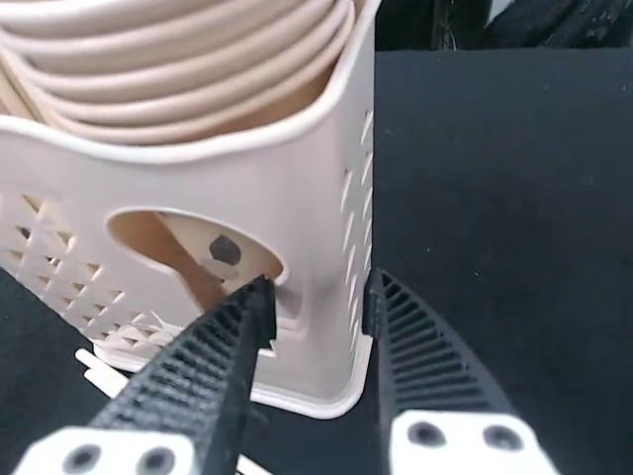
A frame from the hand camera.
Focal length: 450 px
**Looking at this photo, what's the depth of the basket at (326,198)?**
approx. 11.0 cm

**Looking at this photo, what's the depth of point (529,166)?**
approx. 27.7 cm

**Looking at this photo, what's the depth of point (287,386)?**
approx. 19.7 cm

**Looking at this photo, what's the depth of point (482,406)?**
approx. 8.6 cm

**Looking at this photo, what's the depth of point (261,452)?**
approx. 19.7 cm

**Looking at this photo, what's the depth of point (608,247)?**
approx. 23.6 cm

